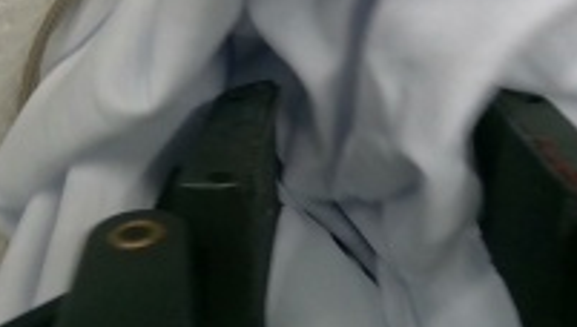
**Tell me the distance between the camera and the spot at column 248, row 250.**
Roughly 6.9 centimeters.

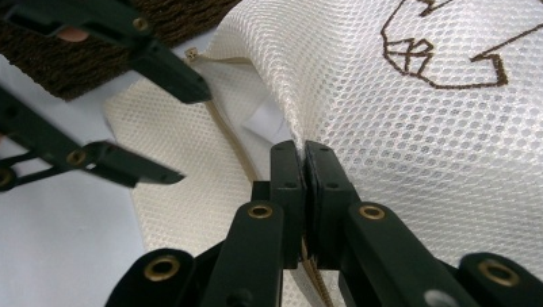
**Tell me the distance between the camera and the spot at column 100, row 93.**
Roughly 24.2 centimeters.

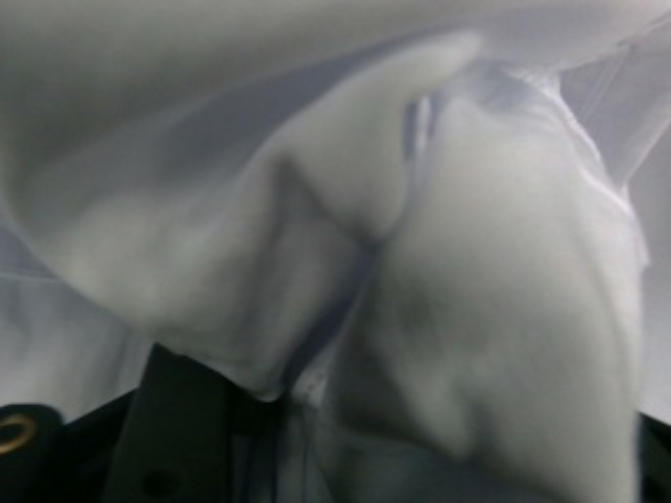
**Tell me the distance between the camera and the spot at column 577, row 365.**
Roughly 7.2 centimeters.

